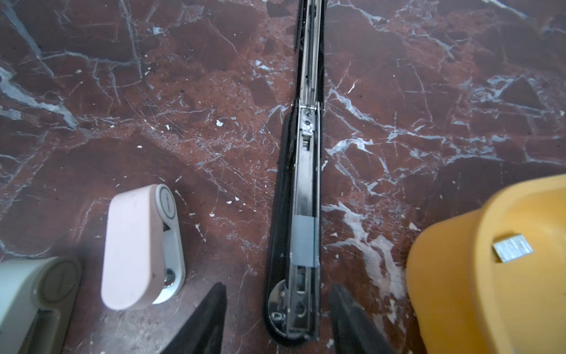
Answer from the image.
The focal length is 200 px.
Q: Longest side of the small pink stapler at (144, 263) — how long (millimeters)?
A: Probably 59 mm.
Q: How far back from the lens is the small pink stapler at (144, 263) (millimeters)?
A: I'd estimate 98 mm.
